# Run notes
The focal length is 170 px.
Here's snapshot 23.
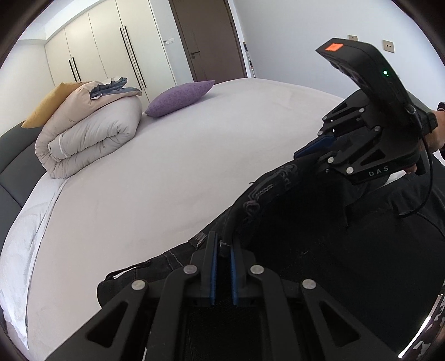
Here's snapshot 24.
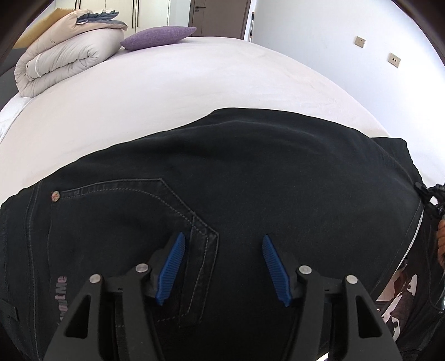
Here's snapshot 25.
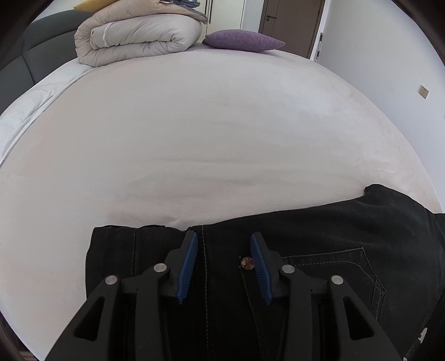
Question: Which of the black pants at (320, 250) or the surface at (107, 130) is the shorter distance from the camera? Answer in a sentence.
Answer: The black pants at (320, 250) are closest.

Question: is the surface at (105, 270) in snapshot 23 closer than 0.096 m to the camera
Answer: no

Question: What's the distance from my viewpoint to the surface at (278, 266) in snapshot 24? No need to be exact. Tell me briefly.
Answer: 0.08 m or so.

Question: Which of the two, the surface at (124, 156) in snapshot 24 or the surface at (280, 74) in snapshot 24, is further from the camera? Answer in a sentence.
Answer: The surface at (280, 74) in snapshot 24 is the more distant one.

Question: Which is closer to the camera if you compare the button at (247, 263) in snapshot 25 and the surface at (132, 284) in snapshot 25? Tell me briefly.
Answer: The surface at (132, 284) in snapshot 25, it seems.

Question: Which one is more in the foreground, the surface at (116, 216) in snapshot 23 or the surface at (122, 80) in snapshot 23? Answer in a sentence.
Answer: The surface at (116, 216) in snapshot 23 sits closer.

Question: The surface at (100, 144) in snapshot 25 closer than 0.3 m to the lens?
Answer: yes

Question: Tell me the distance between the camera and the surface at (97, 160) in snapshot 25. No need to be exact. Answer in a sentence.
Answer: It's 0.17 m away.

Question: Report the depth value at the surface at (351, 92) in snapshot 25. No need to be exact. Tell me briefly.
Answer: About 0.49 m.

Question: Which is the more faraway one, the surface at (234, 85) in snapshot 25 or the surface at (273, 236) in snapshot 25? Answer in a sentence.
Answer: The surface at (234, 85) in snapshot 25 sits farther back.

